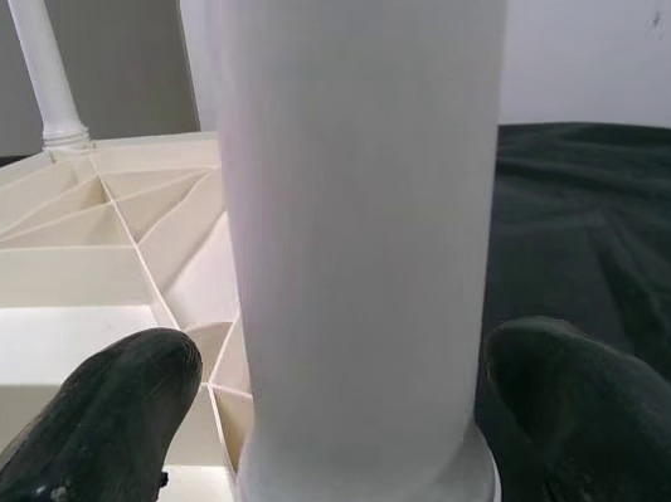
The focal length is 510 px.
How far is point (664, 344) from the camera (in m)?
0.195
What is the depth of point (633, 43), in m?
0.439
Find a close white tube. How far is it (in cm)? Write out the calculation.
Location: (382, 399)
Edge pixels: (241, 300), (481, 300)
Apparent span = 481 - 241 = 240 px
Actual span ~ 3.3 cm
Distance from the camera = focal length * actual span / apparent span = 510 * 3.3 / 240 = 7.0 cm
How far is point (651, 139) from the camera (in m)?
0.425
